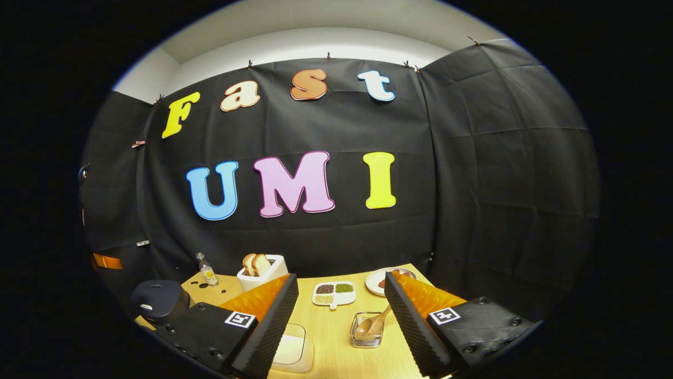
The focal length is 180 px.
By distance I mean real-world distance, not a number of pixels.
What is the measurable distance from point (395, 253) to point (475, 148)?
2.531 feet

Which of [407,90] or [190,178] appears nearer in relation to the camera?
[190,178]

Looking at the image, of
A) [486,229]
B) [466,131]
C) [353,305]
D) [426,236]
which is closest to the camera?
[353,305]

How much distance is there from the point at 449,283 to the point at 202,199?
4.770ft

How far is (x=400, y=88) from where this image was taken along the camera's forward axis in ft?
3.037

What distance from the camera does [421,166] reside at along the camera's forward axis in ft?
2.952

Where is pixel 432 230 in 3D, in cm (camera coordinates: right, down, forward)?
(56.4, 27.0, 90.2)

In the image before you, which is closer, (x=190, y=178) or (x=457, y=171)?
(x=190, y=178)

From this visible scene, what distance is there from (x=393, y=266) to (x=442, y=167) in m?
0.690

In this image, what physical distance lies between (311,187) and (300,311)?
590 millimetres

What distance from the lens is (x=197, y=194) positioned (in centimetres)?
67.9

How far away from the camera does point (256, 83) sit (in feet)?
2.458

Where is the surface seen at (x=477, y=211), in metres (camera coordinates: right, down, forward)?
(0.708, 0.116, 0.671)

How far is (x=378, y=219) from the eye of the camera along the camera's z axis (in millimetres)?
842

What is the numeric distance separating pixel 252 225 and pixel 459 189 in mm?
1077

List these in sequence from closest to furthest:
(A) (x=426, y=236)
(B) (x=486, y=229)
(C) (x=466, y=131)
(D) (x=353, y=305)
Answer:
(D) (x=353, y=305), (B) (x=486, y=229), (C) (x=466, y=131), (A) (x=426, y=236)

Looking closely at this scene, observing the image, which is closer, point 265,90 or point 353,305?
point 353,305

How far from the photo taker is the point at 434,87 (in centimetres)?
84.8

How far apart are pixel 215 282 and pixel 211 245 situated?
8.82 inches

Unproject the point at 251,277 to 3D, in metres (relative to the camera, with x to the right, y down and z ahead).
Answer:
(-0.284, 0.327, 0.467)

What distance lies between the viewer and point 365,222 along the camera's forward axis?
831 mm

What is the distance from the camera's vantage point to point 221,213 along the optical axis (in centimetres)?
72.8

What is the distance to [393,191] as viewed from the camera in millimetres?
862
